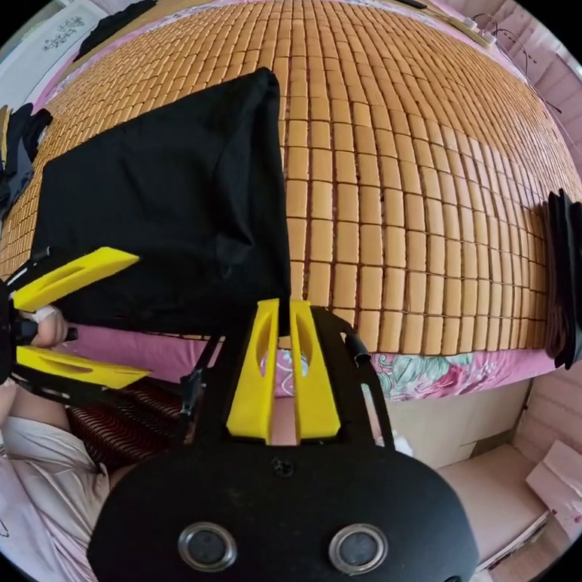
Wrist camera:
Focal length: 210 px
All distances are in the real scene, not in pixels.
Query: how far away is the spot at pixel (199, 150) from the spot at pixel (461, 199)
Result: ~28.0 cm
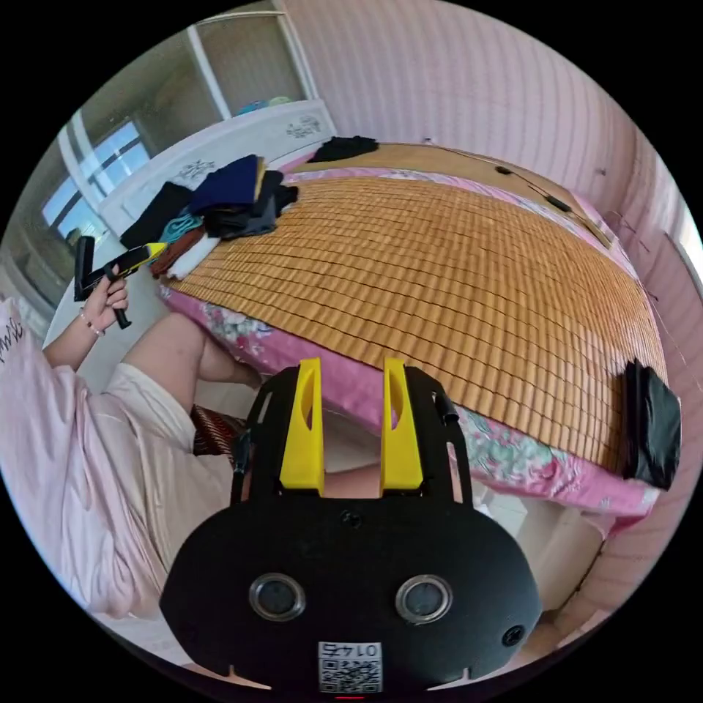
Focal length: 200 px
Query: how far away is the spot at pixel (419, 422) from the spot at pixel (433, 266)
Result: ~40.4 cm
